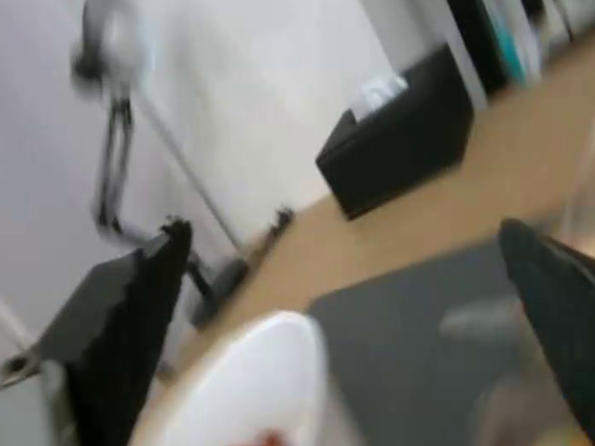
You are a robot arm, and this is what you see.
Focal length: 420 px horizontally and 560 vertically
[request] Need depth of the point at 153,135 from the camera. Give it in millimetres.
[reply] about 962 millimetres
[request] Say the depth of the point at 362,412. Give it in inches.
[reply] about 14.4 inches
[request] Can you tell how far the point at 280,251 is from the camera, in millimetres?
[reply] about 745 millimetres
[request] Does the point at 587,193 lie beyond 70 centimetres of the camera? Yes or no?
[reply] no
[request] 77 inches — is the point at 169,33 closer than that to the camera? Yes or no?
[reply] yes
